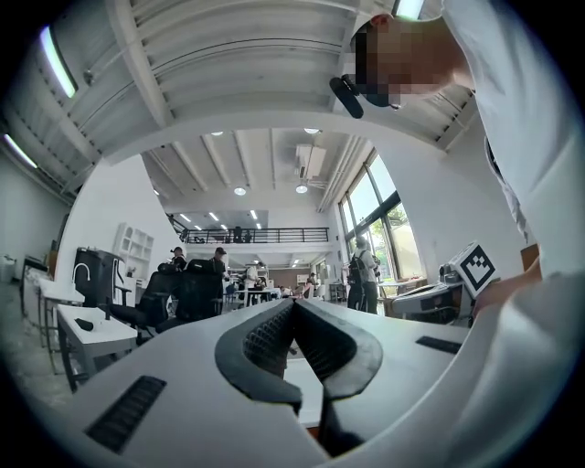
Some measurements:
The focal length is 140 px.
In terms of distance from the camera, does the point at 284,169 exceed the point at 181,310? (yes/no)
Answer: yes
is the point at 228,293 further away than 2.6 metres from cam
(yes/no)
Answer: yes
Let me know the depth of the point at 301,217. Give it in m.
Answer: approx. 7.77 metres
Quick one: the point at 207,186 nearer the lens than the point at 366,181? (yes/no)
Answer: no
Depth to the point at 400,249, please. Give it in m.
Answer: approx. 3.14 metres
